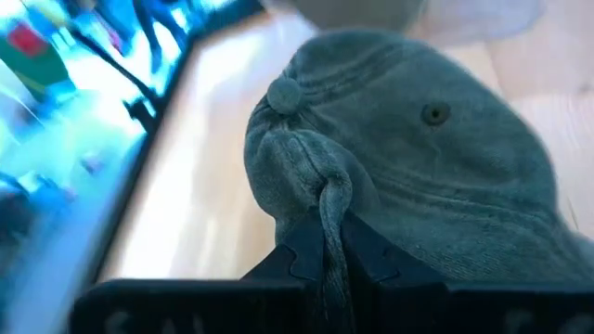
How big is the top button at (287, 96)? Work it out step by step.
Real span ≈ 1.4 cm
Edge pixels: (268, 88), (299, 102)
Span in the image = √((299 − 268)² + (102 − 88)²) = 34 px
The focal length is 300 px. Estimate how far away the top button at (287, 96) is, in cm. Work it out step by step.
Depth = focal length × real span / span in the image = 300 × 1.4 / 34 = 12.4 cm
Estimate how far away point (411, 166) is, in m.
0.13
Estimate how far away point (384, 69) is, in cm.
13.5
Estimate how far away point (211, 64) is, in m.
0.50
